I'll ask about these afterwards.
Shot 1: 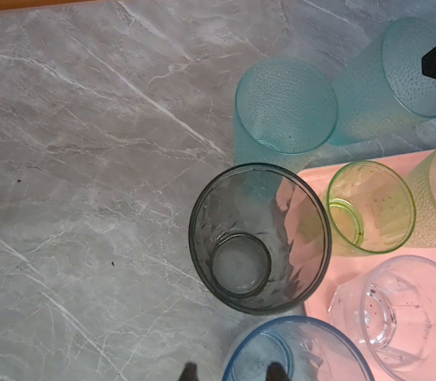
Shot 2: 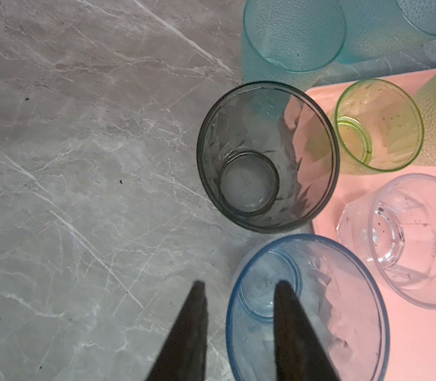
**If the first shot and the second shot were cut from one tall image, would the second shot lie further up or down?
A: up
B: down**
B

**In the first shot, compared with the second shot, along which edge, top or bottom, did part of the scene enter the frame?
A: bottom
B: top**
B

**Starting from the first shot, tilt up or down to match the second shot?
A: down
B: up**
A

